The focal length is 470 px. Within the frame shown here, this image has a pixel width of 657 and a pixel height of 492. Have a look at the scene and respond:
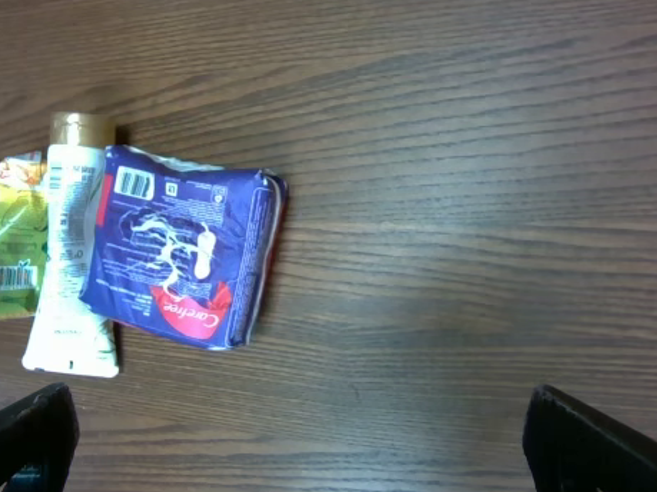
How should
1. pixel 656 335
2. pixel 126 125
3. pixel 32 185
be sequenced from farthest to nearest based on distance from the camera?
1. pixel 126 125
2. pixel 32 185
3. pixel 656 335

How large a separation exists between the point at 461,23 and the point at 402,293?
193 mm

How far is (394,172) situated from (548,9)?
0.477 ft

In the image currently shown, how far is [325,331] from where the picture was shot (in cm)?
34.6

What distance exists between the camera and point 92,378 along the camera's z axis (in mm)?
392

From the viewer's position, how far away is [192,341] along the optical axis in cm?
31.2

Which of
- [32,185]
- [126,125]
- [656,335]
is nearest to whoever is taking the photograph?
[656,335]

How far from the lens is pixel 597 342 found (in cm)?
30.7

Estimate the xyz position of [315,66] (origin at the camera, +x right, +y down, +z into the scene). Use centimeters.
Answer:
(-1.0, -13.5, 34.8)

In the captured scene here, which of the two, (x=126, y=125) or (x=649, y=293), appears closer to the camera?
(x=649, y=293)

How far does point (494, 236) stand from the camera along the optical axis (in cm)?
32.1

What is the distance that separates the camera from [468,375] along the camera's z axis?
12.74 inches

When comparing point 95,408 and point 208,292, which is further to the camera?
point 95,408

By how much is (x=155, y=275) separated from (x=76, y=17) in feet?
0.859

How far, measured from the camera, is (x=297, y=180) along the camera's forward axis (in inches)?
13.82

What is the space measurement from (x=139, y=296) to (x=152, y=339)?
0.247ft

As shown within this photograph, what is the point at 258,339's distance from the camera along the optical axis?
1.172ft

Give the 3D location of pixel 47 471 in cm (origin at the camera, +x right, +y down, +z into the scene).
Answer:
(-5.2, 4.2, 8.3)

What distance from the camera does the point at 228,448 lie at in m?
0.363

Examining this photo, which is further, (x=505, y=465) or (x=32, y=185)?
(x=32, y=185)

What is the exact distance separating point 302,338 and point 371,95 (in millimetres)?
186

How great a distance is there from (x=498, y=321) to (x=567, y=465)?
0.247m

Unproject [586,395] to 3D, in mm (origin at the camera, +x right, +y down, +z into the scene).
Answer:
(164, 96, 308)
